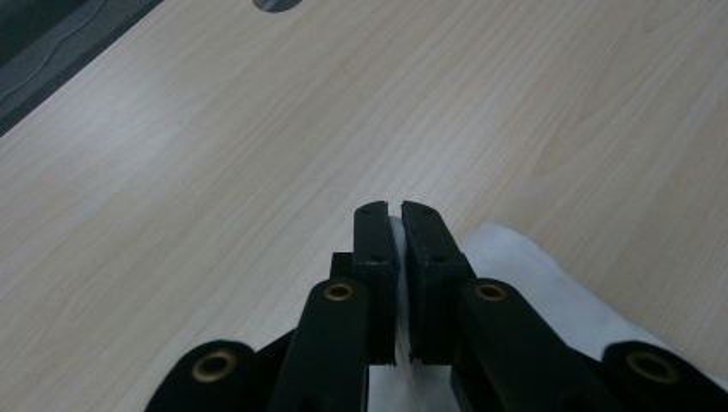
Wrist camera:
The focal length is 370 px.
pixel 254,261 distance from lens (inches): 9.4
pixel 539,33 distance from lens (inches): 11.0
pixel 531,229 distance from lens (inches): 9.0
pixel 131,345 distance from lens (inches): 9.0
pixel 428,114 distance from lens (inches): 10.4
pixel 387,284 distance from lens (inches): 3.1
